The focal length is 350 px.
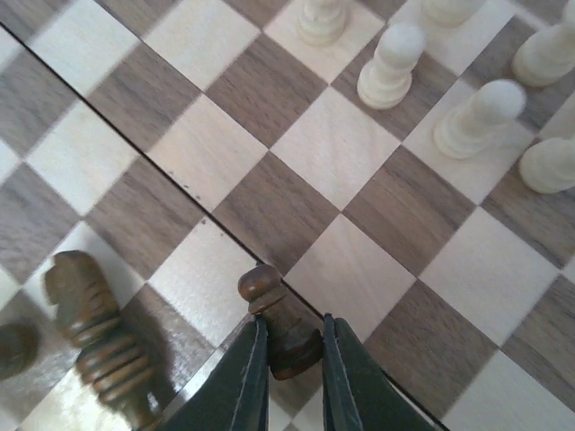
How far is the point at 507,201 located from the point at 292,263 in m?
0.069

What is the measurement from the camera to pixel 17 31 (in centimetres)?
12.5

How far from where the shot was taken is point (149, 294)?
4.35 inches

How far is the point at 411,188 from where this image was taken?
0.110 metres

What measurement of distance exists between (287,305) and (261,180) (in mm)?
42

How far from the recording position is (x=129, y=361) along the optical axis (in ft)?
0.317

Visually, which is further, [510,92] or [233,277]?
[233,277]

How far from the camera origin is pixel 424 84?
115mm

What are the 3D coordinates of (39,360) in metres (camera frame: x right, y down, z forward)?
(-0.077, 0.046, 0.110)

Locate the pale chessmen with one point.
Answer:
(391,67)

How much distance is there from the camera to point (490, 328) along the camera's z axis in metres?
0.103

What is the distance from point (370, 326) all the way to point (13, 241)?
11.9 cm

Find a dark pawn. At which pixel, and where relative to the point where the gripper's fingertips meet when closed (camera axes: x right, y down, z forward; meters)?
(277, 326), offset (-0.004, -0.005, -0.006)

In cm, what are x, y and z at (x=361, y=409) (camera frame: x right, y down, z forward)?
(1.2, 2.9, 5.2)

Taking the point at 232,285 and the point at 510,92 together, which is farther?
the point at 232,285

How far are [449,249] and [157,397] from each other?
0.328 feet

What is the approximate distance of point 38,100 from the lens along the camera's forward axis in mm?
121

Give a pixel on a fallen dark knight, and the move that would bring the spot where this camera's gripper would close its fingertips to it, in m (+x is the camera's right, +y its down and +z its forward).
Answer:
(91, 314), offset (-0.056, -0.006, 0.001)

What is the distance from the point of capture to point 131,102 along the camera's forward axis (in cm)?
11.9
